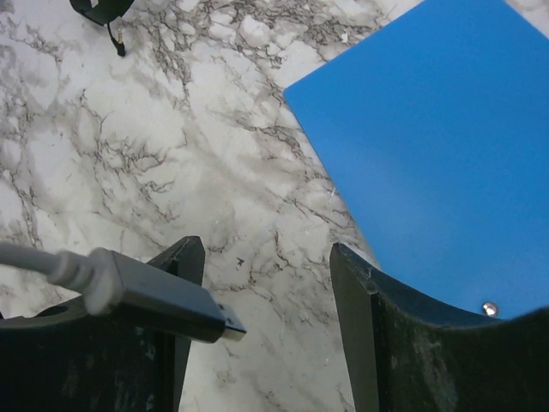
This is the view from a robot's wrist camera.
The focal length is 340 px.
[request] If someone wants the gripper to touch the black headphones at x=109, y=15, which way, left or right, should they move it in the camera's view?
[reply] left
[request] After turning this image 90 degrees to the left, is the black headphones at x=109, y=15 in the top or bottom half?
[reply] bottom
